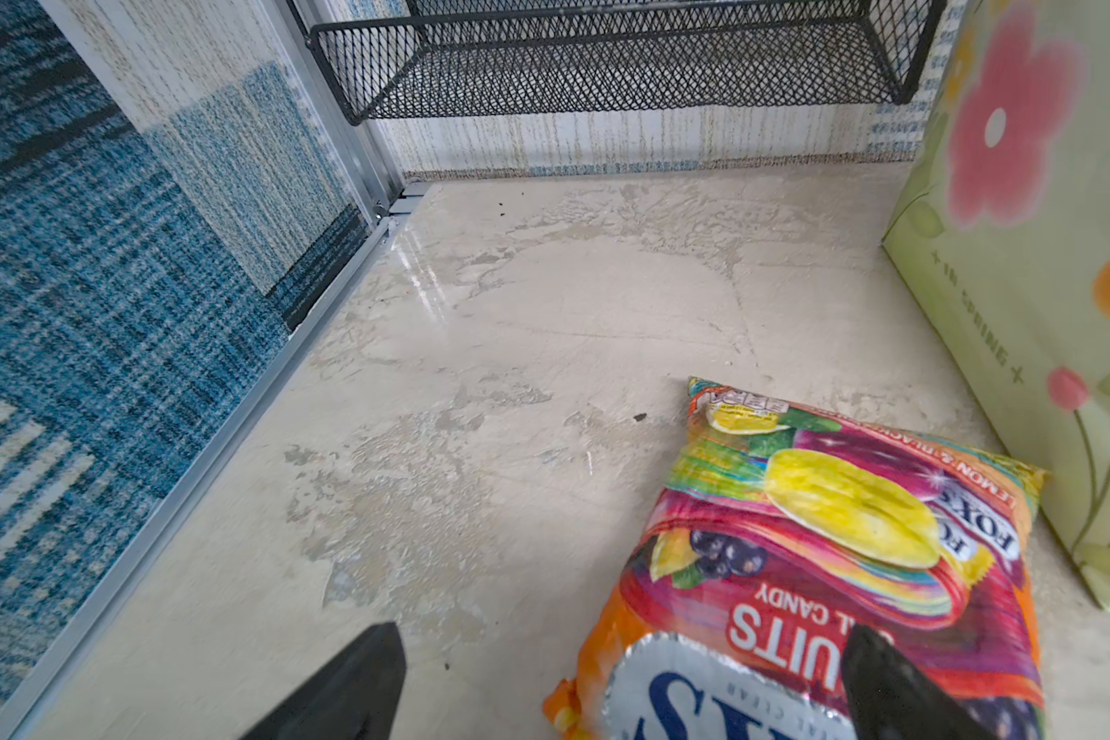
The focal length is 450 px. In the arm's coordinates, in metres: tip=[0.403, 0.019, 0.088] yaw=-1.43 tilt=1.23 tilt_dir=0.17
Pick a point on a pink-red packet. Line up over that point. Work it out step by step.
Pink-red packet: pixel (822, 532)
Going straight down, the gripper lands at: (627, 699)
Error right in the picture ≈ 0.062 m
Error up in the picture ≈ 0.036 m
Picture right, in the arm's axes = (cos(yaw), sin(yaw)) = (cos(-1.43), sin(-1.43)) = (0.140, -0.990)
Picture up, in the arm's axes = (-sin(yaw), cos(yaw)) = (0.990, 0.140)
Move = error right * picture right + error up * picture up = 0.062 * (0.140, -0.990) + 0.036 * (0.990, 0.140) = (0.044, -0.056) m
Goal = tip + move = (0.403, 0.019) + (0.044, -0.056) = (0.447, -0.037) m
Distance to move = sqrt(0.044^2 + (-0.056)^2) = 0.071 m
Lined up before the move (within 0.02 m)? 0.071 >= 0.02, so no
